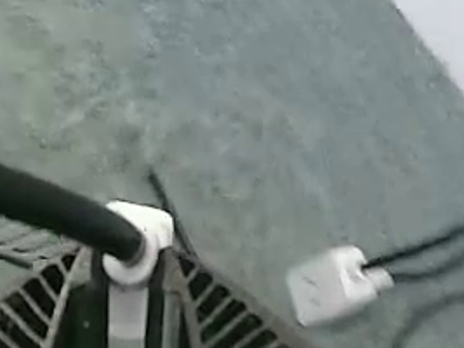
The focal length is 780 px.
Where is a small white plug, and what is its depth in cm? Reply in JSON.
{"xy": [332, 286], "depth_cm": 39.9}
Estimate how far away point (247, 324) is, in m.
0.11
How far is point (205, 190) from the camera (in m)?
0.44
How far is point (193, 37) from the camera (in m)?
0.49
